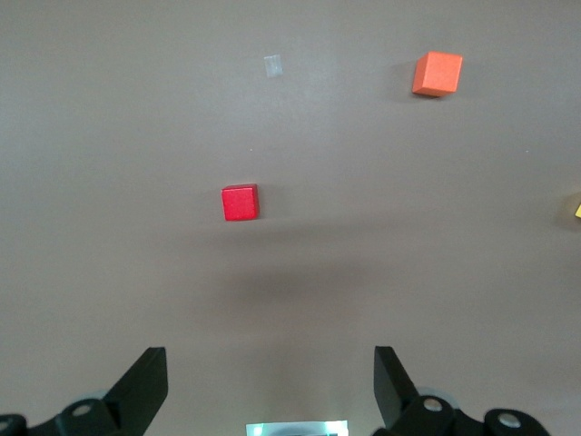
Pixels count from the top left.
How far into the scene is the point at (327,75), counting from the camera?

Its depth is about 53.9 centimetres.

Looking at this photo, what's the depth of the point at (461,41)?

It's about 52.7 centimetres away.

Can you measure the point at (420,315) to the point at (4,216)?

Around 74.0 centimetres.

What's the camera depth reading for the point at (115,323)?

It's 63.5 centimetres away.

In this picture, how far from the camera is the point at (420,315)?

62.8 centimetres from the camera.

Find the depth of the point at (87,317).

Depth: 63.3 centimetres.

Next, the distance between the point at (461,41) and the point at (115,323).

About 74.5 centimetres.

